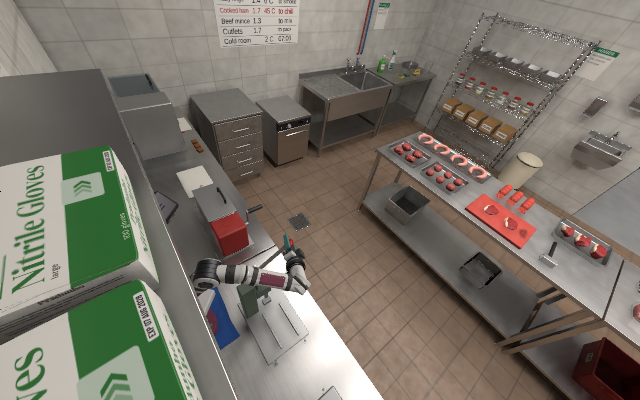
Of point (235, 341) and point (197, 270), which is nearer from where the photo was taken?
point (197, 270)

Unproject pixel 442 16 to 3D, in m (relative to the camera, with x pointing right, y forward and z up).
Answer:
(1.892, 3.694, 2.834)

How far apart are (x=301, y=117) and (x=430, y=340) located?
256.2 cm

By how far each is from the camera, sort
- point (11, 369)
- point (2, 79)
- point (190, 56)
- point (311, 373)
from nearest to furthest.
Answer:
point (11, 369)
point (2, 79)
point (311, 373)
point (190, 56)

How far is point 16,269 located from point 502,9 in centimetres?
471.2

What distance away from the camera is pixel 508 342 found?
1921 millimetres

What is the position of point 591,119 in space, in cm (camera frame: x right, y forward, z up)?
(327.1, 288.2, 97.0)

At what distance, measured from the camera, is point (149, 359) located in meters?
0.184

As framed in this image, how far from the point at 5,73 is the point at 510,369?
3443 mm

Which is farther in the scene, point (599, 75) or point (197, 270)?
point (599, 75)

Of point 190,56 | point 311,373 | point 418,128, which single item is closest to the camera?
point 311,373

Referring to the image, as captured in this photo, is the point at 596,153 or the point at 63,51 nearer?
the point at 63,51

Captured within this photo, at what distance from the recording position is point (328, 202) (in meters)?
2.915

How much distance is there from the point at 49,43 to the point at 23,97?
1972mm

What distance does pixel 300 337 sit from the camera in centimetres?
107.4

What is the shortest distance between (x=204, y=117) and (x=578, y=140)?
4458mm

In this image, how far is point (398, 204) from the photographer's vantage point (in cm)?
276.0

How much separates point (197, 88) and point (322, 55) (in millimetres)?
1609

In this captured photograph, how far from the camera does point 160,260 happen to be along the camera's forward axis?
0.303 m

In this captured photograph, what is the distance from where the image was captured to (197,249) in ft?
4.316

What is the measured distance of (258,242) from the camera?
1.395 meters

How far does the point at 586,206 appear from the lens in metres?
3.545

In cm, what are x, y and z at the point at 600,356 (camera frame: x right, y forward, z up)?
(221.5, 188.9, -123.6)
